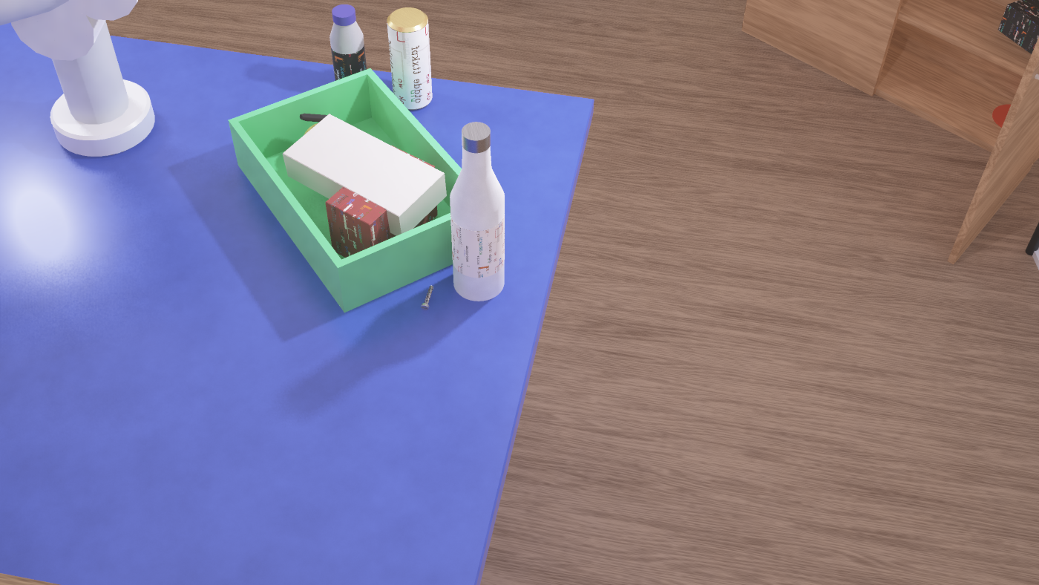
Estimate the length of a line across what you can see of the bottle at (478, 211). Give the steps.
Actual size: about 5.8 cm
Opposite edges: (450, 211), (504, 211)
Size in the image = 504 - 450 = 54 px
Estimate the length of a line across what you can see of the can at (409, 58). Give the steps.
Actual size: about 5.1 cm
Opposite edges: (390, 60), (429, 57)
Size in the image = sqrt((429 - 390)^2 + (60 - 57)^2) = 39 px
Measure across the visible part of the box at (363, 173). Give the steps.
Actual size: about 18.7 cm
Opposite edges: (301, 139), (431, 210)
Size in the image = sqrt((431 - 301)^2 + (210 - 139)^2) = 148 px
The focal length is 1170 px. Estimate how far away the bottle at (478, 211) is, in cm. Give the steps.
Distance from the camera = focal length * actual size / size in the image = 1170 * 5.8 / 54 = 125.7 cm
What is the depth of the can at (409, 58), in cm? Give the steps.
Distance from the camera = focal length * actual size / size in the image = 1170 * 5.1 / 39 = 153.0 cm
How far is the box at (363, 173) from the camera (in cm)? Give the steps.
Distance from the camera = focal length * actual size / size in the image = 1170 * 18.7 / 148 = 147.8 cm
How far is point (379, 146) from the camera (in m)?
1.41
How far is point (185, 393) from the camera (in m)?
1.27
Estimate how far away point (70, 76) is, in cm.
146.2
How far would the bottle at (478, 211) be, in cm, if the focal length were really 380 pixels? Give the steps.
Distance from the camera = focal length * actual size / size in the image = 380 * 5.8 / 54 = 40.8 cm
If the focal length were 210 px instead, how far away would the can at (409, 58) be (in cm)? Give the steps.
Distance from the camera = focal length * actual size / size in the image = 210 * 5.1 / 39 = 27.5 cm
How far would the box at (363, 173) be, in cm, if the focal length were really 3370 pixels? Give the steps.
Distance from the camera = focal length * actual size / size in the image = 3370 * 18.7 / 148 = 425.8 cm
